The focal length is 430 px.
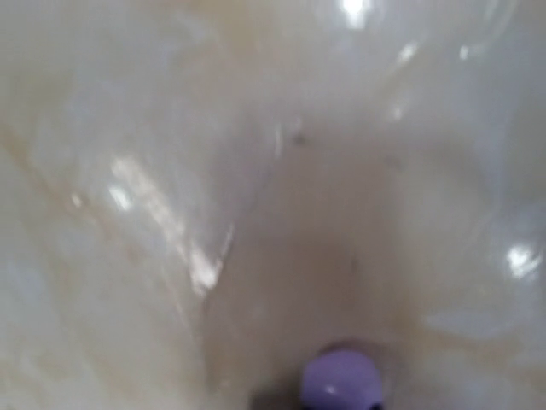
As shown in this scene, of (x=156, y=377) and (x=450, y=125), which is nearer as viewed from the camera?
(x=450, y=125)

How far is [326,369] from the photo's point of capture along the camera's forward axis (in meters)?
0.09

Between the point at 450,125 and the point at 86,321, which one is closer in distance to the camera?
the point at 450,125

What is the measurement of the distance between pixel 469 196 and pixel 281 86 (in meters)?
0.04

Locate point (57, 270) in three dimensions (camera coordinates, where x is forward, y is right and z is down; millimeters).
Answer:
(97, -50, 15)

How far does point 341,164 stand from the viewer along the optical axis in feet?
0.27

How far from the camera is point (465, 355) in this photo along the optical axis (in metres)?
0.09

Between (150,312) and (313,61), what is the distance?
0.06 metres

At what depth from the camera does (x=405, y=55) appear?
76 mm

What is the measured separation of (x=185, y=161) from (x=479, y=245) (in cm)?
6.2

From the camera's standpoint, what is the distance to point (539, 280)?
8.2 cm

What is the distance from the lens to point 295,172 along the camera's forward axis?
8.4cm

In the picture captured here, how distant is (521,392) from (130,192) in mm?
99

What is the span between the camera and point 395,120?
7.9 centimetres

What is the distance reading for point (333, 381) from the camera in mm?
88

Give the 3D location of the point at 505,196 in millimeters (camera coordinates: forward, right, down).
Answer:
(79, 47, -2)

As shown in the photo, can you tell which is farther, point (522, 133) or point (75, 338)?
point (75, 338)

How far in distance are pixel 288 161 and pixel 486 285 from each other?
0.05m

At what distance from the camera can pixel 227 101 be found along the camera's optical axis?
8.2cm

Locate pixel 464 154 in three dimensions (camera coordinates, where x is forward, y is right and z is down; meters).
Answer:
(0.079, 0.037, -0.010)
